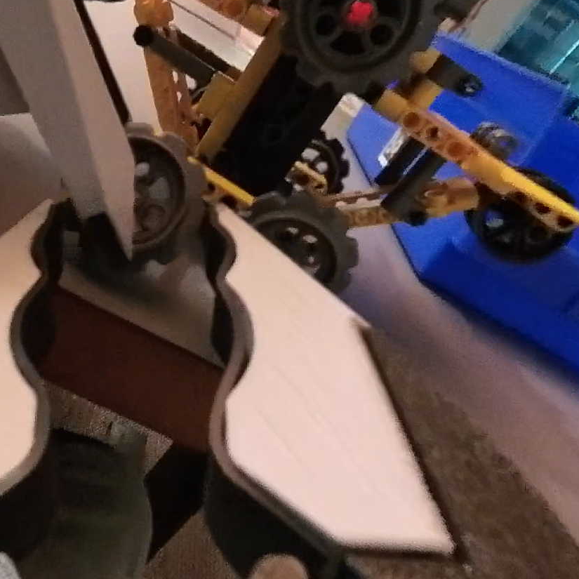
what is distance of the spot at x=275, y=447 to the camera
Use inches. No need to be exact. 3 inches
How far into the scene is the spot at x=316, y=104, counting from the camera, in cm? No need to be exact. 18 centimeters
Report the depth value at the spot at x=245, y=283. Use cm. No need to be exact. 11 centimeters
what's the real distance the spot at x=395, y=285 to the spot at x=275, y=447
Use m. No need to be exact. 0.22 meters
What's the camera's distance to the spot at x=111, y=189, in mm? 117 millimeters
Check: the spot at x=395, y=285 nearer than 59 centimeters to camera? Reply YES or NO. YES
